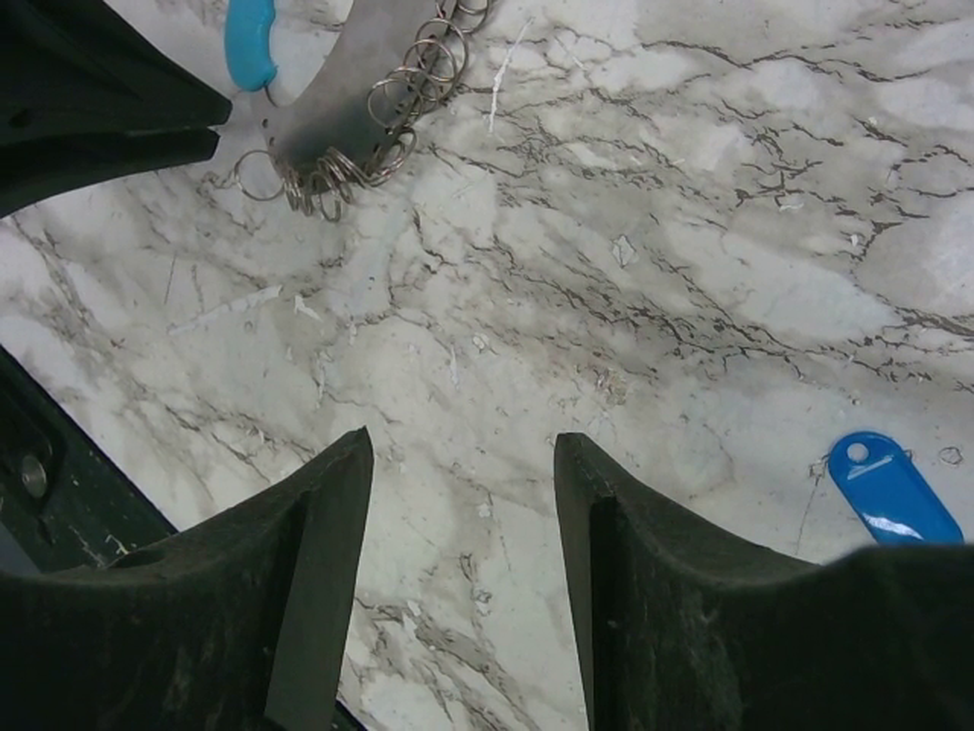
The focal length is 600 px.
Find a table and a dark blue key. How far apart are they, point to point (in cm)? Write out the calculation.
Table: pixel (685, 305), depth ≈ 21.2 cm
Dark blue key: pixel (895, 491), depth ≈ 18.8 cm
Offset in the image plane ≈ 8.6 cm
Depth offset = 21.2 − 18.8 = 2.4 cm
Total distance = √(offset in the image plane² + depth offset²) = √(8.6² + 2.4²) = 8.9 cm
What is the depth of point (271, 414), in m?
0.312
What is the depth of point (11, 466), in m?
0.431
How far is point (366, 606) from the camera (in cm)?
30.1
